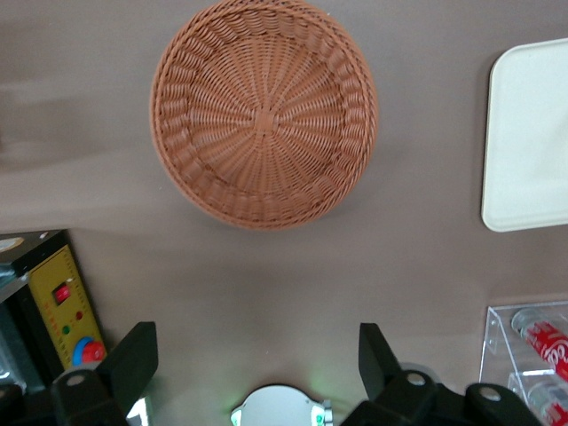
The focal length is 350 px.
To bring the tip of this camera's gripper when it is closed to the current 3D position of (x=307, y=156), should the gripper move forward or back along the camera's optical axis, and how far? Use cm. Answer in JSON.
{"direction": "forward", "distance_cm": 33.5}

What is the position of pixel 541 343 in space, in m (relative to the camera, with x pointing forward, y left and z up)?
(0.545, -0.406, -0.200)

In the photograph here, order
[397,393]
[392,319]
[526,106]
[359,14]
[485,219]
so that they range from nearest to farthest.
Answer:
1. [397,393]
2. [359,14]
3. [526,106]
4. [485,219]
5. [392,319]

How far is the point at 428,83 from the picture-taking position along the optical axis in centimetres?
47.2

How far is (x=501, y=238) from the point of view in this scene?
556 mm

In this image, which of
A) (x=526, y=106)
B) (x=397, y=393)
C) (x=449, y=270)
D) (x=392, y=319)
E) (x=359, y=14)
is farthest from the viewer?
(x=392, y=319)

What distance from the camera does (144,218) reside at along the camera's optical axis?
0.55 meters

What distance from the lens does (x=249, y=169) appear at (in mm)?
507

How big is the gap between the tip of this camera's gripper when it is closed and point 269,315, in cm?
47.3

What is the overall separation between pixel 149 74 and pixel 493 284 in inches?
25.15

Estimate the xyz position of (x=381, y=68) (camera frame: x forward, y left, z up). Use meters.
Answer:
(0.466, -0.129, 0.203)

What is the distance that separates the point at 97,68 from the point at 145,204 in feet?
0.66

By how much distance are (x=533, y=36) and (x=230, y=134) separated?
423mm

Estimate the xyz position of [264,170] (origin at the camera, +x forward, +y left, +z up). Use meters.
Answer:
(0.507, 0.032, 0.069)

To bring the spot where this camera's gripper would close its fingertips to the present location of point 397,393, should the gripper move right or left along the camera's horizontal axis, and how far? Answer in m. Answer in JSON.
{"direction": "right", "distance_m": 0.044}

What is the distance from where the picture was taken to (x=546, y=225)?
1.794 ft

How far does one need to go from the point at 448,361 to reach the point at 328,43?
0.60m

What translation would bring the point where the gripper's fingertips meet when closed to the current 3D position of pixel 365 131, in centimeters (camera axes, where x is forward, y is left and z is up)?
(28.0, -11.4, 16.3)

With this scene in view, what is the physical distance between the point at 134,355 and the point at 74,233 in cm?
52.9

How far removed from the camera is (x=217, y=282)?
59.6 centimetres

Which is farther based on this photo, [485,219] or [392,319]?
[392,319]

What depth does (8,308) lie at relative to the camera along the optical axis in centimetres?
45.7

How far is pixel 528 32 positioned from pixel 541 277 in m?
0.39

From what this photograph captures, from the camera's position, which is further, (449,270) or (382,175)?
(449,270)

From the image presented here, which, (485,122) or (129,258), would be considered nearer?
(485,122)

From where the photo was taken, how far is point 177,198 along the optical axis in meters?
0.54

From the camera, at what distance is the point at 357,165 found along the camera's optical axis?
45.9 cm
